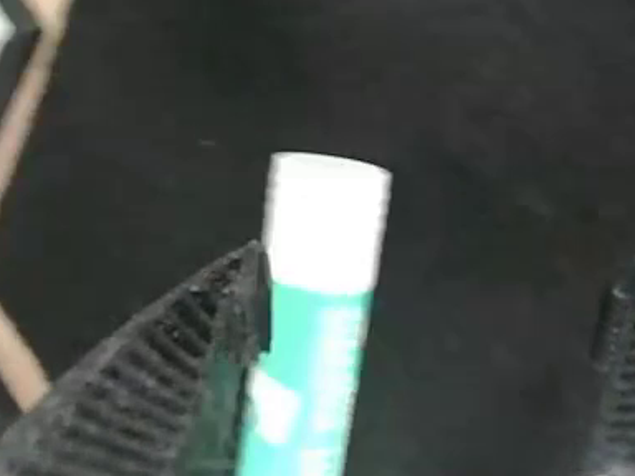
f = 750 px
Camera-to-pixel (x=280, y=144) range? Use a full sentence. In camera coordinates, pixel (x=280, y=144) has a depth of 14.7 cm.
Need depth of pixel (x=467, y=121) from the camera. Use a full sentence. The range from the camera to pixel (x=467, y=121) is 14.3 cm.
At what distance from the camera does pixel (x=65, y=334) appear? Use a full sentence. The camera sees pixel (x=65, y=334) at a depth of 16.2 cm.
